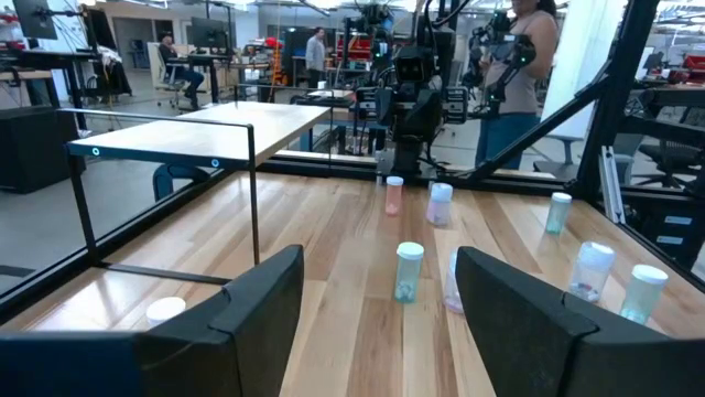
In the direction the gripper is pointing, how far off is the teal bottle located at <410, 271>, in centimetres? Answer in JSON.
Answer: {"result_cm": 22.2}
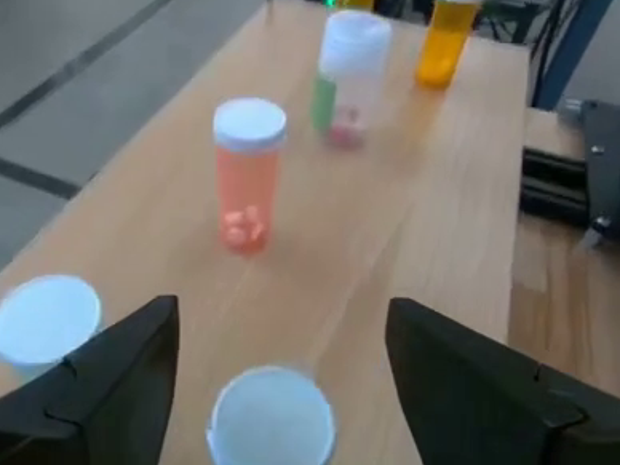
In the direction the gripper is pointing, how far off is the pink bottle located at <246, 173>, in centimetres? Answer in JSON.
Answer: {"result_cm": 9.6}
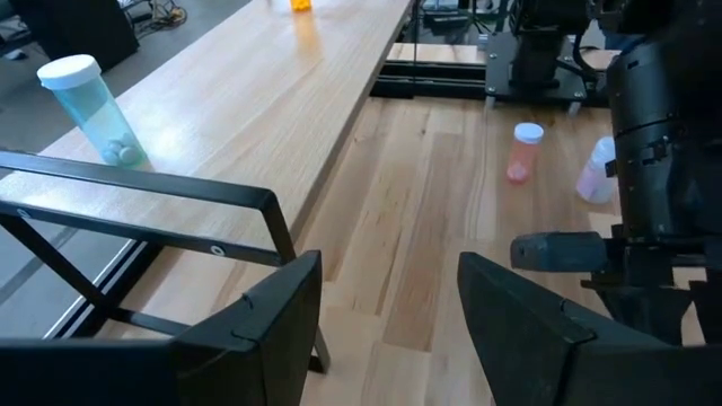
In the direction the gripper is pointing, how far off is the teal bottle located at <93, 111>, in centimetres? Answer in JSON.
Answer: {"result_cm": 10.4}
